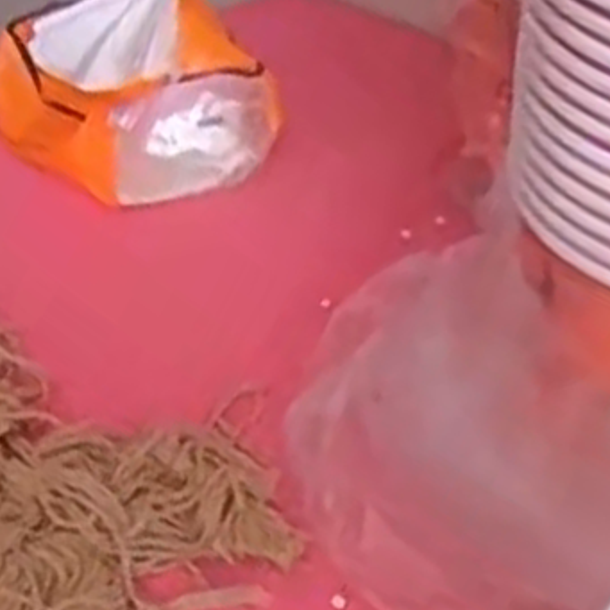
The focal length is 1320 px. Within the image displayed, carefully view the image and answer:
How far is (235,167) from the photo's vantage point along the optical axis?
0.728 m

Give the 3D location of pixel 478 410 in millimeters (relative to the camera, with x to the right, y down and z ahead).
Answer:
(65, 40, 495)

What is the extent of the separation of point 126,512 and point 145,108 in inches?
11.27

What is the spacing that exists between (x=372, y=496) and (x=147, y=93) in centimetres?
30.3

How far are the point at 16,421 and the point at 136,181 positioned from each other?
0.217 metres

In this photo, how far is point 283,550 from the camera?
1.620 feet

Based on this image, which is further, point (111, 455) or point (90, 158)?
point (90, 158)

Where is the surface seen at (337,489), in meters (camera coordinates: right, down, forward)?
(0.012, 0.070, 0.500)

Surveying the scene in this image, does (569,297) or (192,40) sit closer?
(569,297)

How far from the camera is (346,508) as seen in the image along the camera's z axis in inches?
19.56

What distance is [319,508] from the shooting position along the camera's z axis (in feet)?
1.640

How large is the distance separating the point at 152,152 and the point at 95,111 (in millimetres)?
37

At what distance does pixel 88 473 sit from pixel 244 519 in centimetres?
6.3

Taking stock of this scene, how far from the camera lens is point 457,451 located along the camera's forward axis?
19.34 inches

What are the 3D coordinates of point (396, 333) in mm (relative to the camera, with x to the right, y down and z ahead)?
(36, 11, 525)

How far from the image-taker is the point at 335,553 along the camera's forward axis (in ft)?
1.614

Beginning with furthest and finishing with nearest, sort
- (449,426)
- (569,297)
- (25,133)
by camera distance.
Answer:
1. (25,133)
2. (449,426)
3. (569,297)

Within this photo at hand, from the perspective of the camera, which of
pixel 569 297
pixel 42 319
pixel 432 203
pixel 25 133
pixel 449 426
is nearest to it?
pixel 569 297

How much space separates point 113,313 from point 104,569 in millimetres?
405

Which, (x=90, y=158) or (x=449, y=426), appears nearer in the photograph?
(x=449, y=426)

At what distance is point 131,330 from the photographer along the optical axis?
875 mm

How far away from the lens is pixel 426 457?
0.495 m

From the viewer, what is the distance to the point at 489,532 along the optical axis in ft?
1.553
